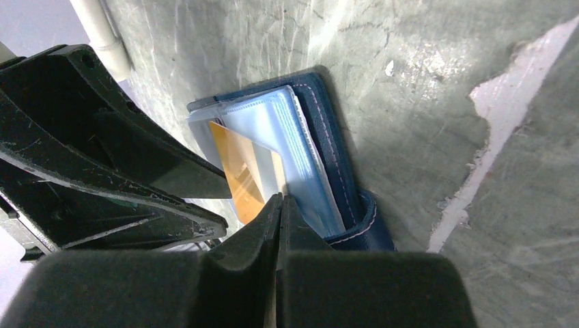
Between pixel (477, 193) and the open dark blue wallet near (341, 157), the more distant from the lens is the open dark blue wallet near (341, 157).
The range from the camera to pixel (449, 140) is sixty-nine millimetres.
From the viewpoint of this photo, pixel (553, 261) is sixty-three millimetres away.
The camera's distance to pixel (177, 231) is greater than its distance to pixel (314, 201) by forty-one millimetres.
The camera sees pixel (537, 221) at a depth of sixty-two millimetres.
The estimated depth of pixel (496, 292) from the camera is eighty millimetres.
